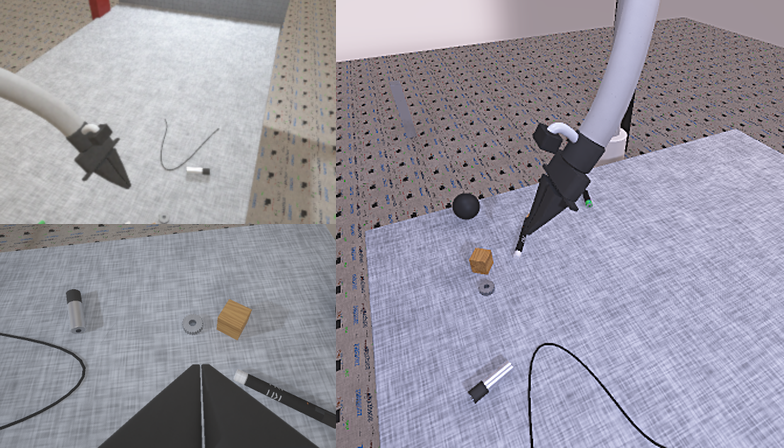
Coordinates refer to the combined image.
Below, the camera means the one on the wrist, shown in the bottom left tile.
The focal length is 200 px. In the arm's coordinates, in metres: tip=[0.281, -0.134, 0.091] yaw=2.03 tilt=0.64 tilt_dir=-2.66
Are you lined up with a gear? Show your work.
Gear: at (192, 328)
Going straight down, the gripper lands at: (203, 390)
Error right in the image ≈ -0.010 m
Error up in the image ≈ 0.073 m
Image right, in the arm's axes = (cos(yaw), sin(yaw)) = (cos(2.03), sin(2.03)) = (-0.443, 0.896)
Image up, in the arm's axes = (-sin(yaw), cos(yaw)) = (-0.896, -0.443)
Move = error right × image right + error up × image up = -0.010 × (-0.443, 0.896) + 0.073 × (-0.896, -0.443) = (-0.061, -0.041) m
Goal = tip + move = (0.281, -0.134) + (-0.061, -0.041) = (0.220, -0.175) m
Length of the move = √((-0.061)² + (-0.041)²) = 0.073 m
Lined up (within 0.02 m)? 0.073 ≥ 0.02, so no
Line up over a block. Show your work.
Block: at (233, 319)
Going straight down, the gripper lands at: (203, 390)
Error right in the image ≈ 0.039 m
Error up in the image ≈ 0.070 m
Image right, in the arm's axes = (cos(yaw), sin(yaw)) = (cos(2.03), sin(2.03)) = (-0.443, 0.896)
Image up, in the arm's axes = (-sin(yaw), cos(yaw)) = (-0.896, -0.443)
Move = error right × image right + error up × image up = 0.039 × (-0.443, 0.896) + 0.070 × (-0.896, -0.443) = (-0.080, 0.004) m
Goal = tip + move = (0.281, -0.134) + (-0.080, 0.004) = (0.201, -0.130) m
Length of the move = √((-0.080)² + 0.004²) = 0.080 m
Lined up already (within 0.02 m)? 0.080 ≥ 0.02, so no
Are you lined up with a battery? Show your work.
Battery: at (75, 312)
Going straight down, the gripper lands at: (203, 390)
Error right in the image ≈ -0.166 m
Error up in the image ≈ 0.101 m
Image right, in the arm's axes = (cos(yaw), sin(yaw)) = (cos(2.03), sin(2.03)) = (-0.443, 0.896)
Image up, in the arm's axes = (-sin(yaw), cos(yaw)) = (-0.896, -0.443)
Move = error right × image right + error up × image up = -0.166 × (-0.443, 0.896) + 0.101 × (-0.896, -0.443) = (-0.017, -0.193) m
Goal = tip + move = (0.281, -0.134) + (-0.017, -0.193) = (0.264, -0.327) m
Length of the move = √((-0.017)² + (-0.193)²) = 0.194 m
Lined up (within 0.02 m)? 0.194 ≥ 0.02, so no
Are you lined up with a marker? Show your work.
Marker: at (293, 402)
Going straight down, the gripper lands at: (203, 390)
Error right in the image ≈ 0.093 m
Error up in the image ≈ -0.017 m
Image right, in the arm's axes = (cos(yaw), sin(yaw)) = (cos(2.03), sin(2.03)) = (-0.443, 0.896)
Image up, in the arm's axes = (-sin(yaw), cos(yaw)) = (-0.896, -0.443)
Move = error right × image right + error up × image up = 0.093 × (-0.443, 0.896) + (-0.017) × (-0.896, -0.443) = (-0.026, 0.091) m
Goal = tip + move = (0.281, -0.134) + (-0.026, 0.091) = (0.255, -0.043) m
Length of the move = √((-0.026)² + 0.091²) = 0.095 m
Lined up (within 0.02 m)? 0.095 ≥ 0.02, so no
